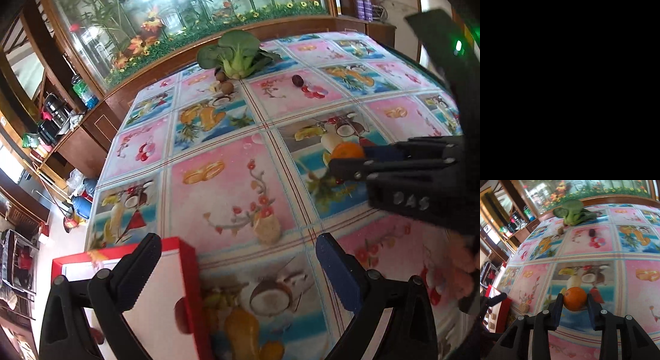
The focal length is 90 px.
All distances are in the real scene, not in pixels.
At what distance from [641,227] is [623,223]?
5.6 centimetres

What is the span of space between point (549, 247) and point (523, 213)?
1.36 metres

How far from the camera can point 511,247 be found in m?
1.64

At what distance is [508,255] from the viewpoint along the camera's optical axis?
2957mm

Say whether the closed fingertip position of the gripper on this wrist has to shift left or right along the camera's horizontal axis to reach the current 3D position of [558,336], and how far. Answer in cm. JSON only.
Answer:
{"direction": "left", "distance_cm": 2.8}

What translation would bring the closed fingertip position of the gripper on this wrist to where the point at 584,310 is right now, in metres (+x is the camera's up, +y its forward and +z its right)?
(-0.016, -0.016, 0.012)

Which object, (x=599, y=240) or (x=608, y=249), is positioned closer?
(x=608, y=249)

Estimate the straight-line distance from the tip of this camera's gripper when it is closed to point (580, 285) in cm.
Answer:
2.1

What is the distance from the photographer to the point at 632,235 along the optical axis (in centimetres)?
15.2

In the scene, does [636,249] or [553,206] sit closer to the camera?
[636,249]

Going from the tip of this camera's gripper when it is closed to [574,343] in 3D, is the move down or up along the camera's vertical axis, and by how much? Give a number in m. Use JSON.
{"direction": "down", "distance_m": 0.060}

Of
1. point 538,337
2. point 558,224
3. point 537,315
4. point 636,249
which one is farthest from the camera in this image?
point 558,224

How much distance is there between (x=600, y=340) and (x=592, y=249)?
16.5 centimetres

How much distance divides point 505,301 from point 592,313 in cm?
20.7

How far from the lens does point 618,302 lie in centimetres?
9.8

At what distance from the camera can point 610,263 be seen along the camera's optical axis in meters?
0.14

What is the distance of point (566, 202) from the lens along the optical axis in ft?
0.75

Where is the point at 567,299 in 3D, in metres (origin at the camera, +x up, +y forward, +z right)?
(-0.037, 0.103, -0.003)

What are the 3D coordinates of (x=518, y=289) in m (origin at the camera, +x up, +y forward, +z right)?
(-0.053, 0.200, -0.141)

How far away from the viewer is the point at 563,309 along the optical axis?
124 millimetres

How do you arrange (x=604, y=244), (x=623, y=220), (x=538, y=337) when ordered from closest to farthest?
(x=538, y=337)
(x=604, y=244)
(x=623, y=220)

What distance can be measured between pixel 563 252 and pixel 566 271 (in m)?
0.06

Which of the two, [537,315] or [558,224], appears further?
[558,224]

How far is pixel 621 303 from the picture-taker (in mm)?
94

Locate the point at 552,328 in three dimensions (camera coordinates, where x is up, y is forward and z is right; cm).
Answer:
(-5.2, 6.2, -1.6)

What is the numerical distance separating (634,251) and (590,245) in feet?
0.33

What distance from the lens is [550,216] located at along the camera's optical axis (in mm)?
1029
